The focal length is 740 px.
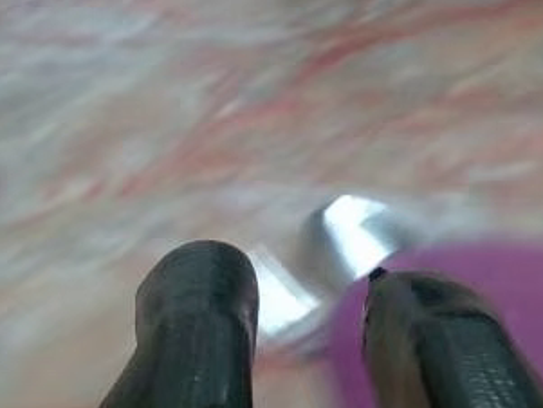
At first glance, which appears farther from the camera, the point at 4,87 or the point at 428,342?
the point at 4,87

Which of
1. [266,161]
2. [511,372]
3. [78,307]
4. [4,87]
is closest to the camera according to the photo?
[511,372]

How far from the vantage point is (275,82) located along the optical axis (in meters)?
0.497

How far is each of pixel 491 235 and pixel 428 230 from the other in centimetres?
2.7

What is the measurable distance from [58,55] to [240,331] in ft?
1.842

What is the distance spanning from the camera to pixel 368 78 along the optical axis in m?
0.490

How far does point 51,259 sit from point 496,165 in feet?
0.732

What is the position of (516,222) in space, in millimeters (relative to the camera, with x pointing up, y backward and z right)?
(-8, -325, 108)

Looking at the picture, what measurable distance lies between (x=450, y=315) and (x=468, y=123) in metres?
0.354

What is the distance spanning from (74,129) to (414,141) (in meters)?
0.209

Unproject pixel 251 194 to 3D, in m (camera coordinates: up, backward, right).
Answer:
(0.005, -0.364, -0.010)

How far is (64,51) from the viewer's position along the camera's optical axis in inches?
23.52

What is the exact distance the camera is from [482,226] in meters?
0.325

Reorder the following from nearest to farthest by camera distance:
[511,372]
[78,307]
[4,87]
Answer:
[511,372]
[78,307]
[4,87]

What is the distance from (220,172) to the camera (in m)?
0.388

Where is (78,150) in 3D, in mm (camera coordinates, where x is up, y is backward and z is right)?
(31, -425, -114)

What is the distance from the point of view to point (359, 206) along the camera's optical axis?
0.988ft

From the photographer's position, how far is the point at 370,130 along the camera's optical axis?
420 millimetres

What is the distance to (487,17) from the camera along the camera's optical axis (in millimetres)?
587

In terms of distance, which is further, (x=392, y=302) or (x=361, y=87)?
(x=361, y=87)

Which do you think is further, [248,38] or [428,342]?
[248,38]

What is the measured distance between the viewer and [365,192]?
35.8 cm

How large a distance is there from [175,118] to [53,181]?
96 mm
